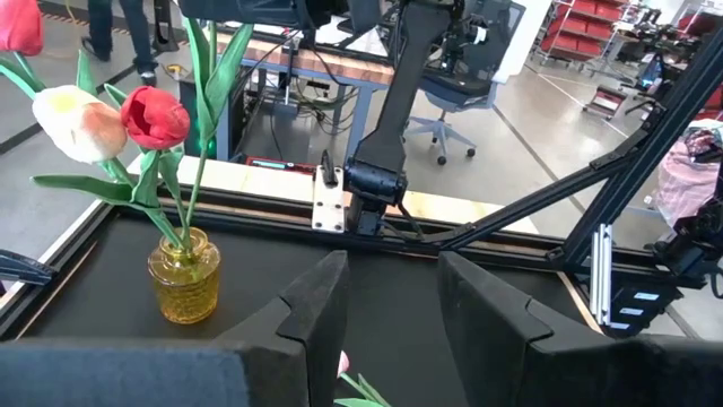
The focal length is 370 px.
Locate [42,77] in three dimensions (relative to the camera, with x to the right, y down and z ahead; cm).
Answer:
(-226.7, -91.1, 255.5)

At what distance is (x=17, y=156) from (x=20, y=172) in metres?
0.16

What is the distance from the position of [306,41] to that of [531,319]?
5.066 ft

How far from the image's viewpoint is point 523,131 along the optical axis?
3.58m

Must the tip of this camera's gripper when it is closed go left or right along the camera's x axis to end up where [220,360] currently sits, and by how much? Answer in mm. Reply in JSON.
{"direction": "left", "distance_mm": 24}

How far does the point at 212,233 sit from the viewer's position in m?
0.53

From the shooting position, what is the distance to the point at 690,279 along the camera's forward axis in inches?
25.90

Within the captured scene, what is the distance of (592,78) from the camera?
5.19 metres

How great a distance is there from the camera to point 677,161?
2211 mm

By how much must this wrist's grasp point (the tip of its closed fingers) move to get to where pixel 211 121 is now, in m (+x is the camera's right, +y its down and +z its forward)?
(-0.119, -0.080, 0.151)

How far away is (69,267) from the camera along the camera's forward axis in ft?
1.40

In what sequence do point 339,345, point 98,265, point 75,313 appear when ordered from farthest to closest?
point 98,265, point 75,313, point 339,345

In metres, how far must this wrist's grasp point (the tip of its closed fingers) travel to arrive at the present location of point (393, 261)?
0.46

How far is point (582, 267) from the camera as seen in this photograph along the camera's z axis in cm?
61.8

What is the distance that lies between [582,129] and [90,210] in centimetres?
456.8

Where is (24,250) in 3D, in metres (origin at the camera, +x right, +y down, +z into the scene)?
(-1.350, 0.174, 1.440)

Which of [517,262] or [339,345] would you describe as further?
[517,262]

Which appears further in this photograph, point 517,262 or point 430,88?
point 430,88

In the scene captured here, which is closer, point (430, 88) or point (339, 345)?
point (339, 345)

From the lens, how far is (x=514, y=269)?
60.2 cm

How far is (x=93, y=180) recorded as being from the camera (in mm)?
225

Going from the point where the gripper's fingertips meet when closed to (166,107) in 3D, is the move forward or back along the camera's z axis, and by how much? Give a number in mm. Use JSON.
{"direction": "forward", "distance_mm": 84}

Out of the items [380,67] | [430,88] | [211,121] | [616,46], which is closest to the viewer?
[211,121]

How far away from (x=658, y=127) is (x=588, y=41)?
19.776ft

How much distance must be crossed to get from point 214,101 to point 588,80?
246.27 inches

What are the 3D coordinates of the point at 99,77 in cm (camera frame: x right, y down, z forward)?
(-200.1, -98.0, 274.6)

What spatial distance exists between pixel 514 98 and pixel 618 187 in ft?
14.21
